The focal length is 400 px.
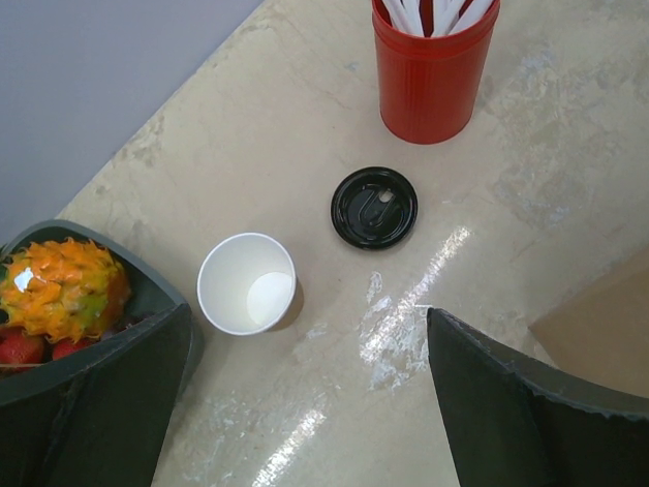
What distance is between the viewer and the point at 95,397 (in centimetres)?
8.6

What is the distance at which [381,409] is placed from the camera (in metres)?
0.375

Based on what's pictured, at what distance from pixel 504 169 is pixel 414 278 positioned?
154 millimetres

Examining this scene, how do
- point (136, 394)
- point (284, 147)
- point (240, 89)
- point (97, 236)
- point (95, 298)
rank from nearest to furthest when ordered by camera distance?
point (136, 394) < point (95, 298) < point (97, 236) < point (284, 147) < point (240, 89)

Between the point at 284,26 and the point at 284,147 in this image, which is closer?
the point at 284,147

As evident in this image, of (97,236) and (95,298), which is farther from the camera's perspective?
(97,236)

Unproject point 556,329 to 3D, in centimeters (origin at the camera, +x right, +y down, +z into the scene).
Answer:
(18.9, 7.0, 32.2)

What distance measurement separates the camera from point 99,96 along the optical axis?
1.544 ft

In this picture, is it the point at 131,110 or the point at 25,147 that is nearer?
the point at 25,147

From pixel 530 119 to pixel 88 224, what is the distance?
0.536m

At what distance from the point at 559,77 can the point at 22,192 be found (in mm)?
629

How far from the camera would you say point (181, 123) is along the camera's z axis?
52.2cm

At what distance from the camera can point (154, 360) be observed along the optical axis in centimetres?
11.5

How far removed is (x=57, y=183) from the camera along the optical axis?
1.614 feet

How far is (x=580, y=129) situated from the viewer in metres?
0.426

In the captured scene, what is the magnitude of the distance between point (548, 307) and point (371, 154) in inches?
9.52

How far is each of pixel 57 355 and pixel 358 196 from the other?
1.136 ft

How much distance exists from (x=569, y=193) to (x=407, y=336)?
0.728 feet

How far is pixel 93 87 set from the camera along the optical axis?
0.459 meters

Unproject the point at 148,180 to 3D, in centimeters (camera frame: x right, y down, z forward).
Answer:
(-22.0, -7.9, 50.4)

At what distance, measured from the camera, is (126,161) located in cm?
51.9

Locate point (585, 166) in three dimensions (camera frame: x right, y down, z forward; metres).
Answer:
(0.271, -0.079, 0.412)

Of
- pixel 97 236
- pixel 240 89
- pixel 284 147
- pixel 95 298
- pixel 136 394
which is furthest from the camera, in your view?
pixel 240 89
